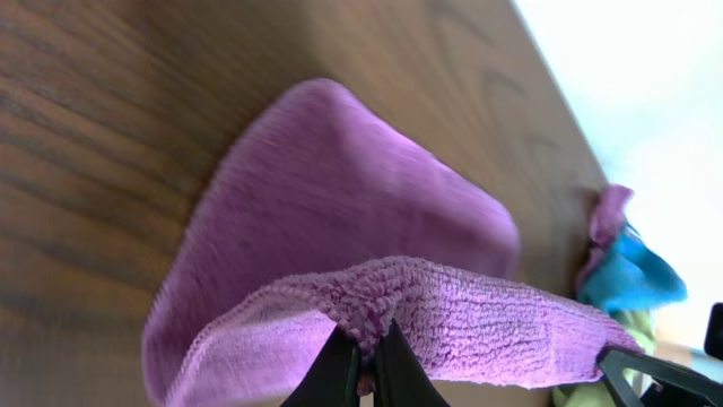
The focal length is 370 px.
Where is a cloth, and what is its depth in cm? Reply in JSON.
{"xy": [634, 283], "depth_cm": 50.9}
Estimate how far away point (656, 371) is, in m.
0.24
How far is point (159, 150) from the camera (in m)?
0.14
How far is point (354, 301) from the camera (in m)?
0.09
